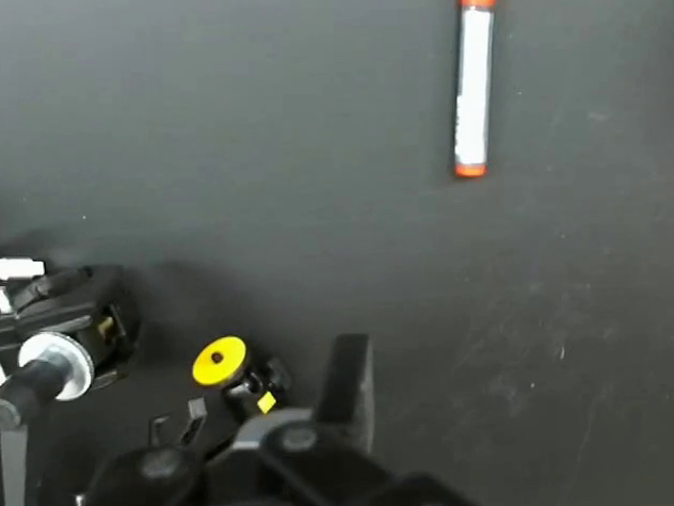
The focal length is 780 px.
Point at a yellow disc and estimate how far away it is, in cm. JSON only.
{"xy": [220, 361], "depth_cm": 45.8}
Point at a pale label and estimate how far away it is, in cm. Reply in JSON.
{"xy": [474, 87], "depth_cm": 43.4}
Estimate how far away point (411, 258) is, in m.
0.481
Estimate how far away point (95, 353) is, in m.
0.385
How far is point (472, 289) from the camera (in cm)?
49.2
